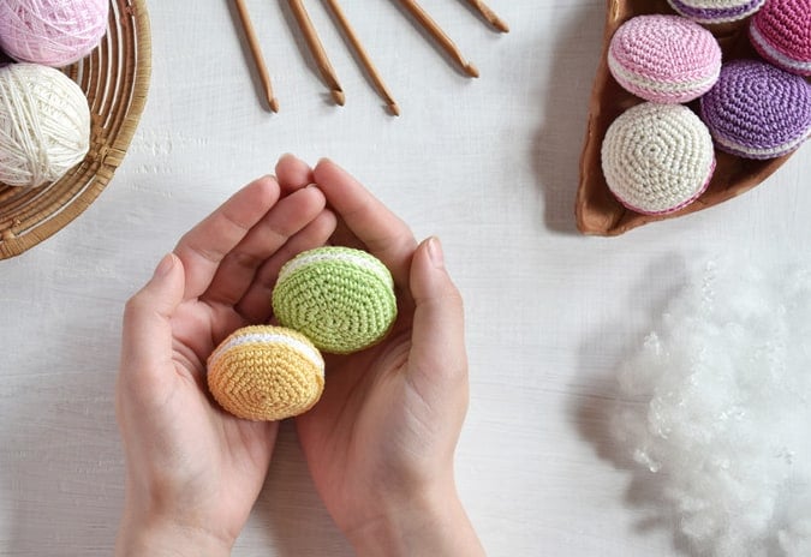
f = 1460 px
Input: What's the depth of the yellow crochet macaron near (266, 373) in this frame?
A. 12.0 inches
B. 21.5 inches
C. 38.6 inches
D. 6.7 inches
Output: B.
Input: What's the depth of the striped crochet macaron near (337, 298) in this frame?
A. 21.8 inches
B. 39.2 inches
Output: A.
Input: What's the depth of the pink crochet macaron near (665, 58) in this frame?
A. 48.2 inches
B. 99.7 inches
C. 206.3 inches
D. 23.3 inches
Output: D.
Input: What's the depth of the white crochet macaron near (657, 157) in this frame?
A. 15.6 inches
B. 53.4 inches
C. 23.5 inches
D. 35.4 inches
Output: C.
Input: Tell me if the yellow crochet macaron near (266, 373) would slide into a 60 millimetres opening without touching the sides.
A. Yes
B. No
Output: A.
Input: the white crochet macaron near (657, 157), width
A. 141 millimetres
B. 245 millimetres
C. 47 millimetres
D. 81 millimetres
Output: C.
